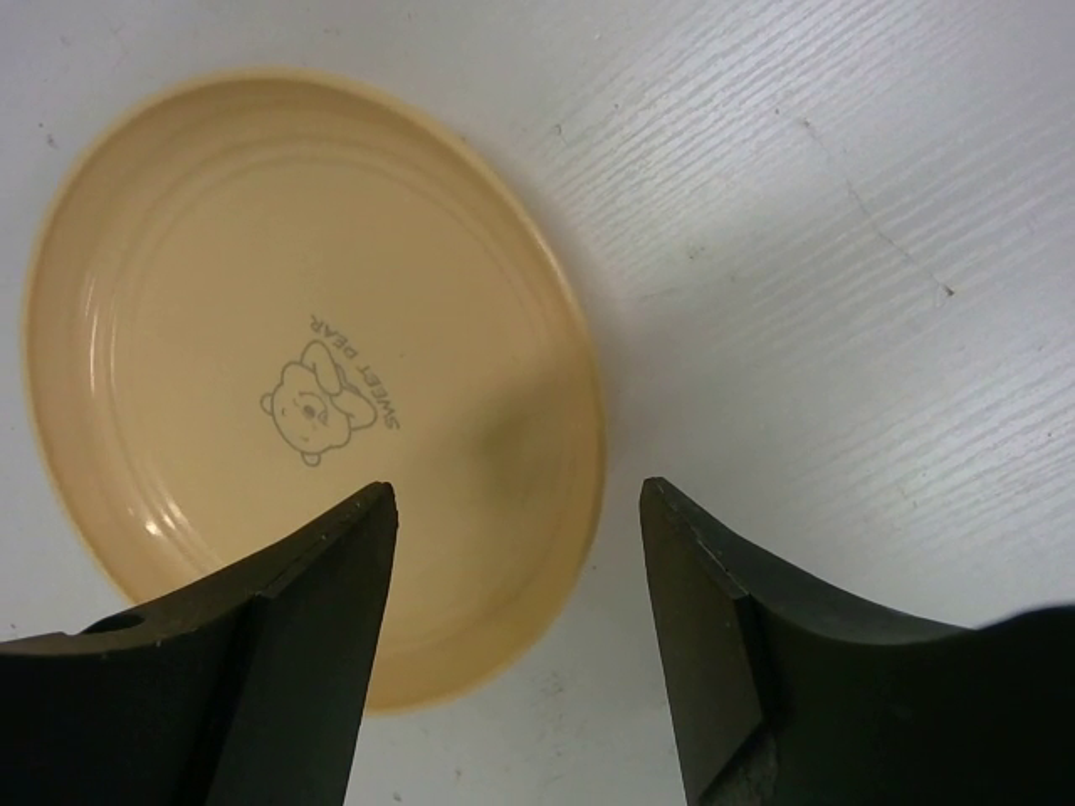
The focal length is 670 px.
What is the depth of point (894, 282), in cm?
17.5
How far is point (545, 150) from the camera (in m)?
0.187
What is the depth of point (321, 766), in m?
0.098
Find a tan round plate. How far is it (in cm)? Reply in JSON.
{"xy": [293, 301], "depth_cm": 21.6}
